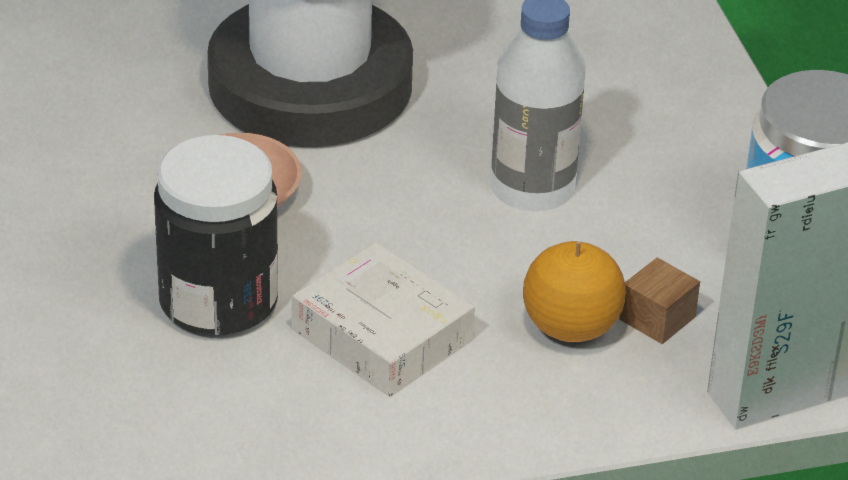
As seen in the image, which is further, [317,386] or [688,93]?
[688,93]

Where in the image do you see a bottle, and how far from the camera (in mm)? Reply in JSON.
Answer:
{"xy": [538, 110], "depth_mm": 1572}

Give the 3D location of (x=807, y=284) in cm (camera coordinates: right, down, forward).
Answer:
(21.6, 2.5, 142.1)

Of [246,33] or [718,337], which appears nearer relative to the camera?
[718,337]

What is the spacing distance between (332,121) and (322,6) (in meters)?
0.077

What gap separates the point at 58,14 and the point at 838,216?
634 mm

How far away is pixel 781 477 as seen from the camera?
238.3 centimetres

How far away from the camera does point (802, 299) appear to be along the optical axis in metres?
1.428

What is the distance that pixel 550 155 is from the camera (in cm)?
159.7

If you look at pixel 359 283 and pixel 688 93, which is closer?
pixel 359 283

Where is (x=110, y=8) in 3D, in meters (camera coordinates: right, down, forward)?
(-0.221, -0.163, 1.783)

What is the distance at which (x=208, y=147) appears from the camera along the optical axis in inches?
58.88

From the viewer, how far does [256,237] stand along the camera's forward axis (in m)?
1.481

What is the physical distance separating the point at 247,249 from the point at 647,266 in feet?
0.811

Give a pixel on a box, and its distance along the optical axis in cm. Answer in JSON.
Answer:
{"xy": [383, 318], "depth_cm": 150.0}

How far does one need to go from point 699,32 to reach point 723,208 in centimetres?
19.6

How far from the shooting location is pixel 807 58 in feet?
9.521

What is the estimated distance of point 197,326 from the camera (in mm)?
1514

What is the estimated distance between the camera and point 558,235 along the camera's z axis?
1.607m
